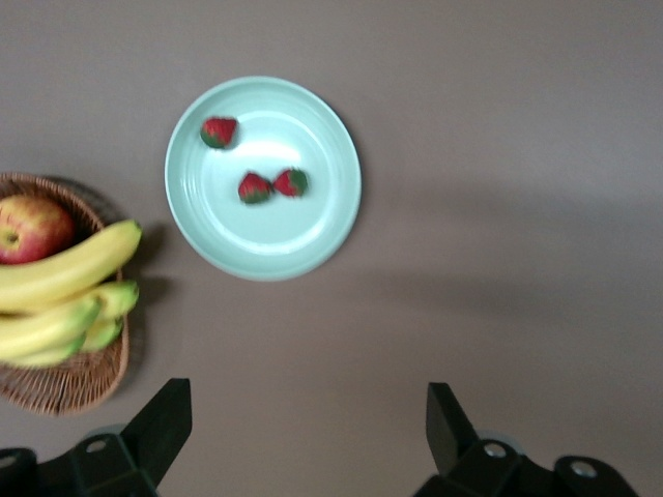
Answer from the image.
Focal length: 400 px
Operator question: how far should I jog the arm left/right and up/down to center on the pale mint-green round plate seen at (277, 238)? [cm] Number only. Use signs: + is right and up.

-5.2, 5.4

Could you estimate how far the small red strawberry seen at (218, 129) is from the camera? [cm] Number only.

38.6

Determine the left-right offset of the red-yellow apple from the fingertips. [cm] Number only. Count right as positive.

-27.8

tcp to the pale mint-green round plate along the approach axis, how far
[cm] Number only.

27.0

Homework: given the wrist camera view, must the robot's hand move up or down to point directly at the small red strawberry seen at (218, 129)?

up

Gripper needs to go left or right to reach the small red strawberry seen at (218, 129)?

left

Tell me how much farther the gripper must advance to line up with the red-yellow apple. [cm] Number only.

22.8

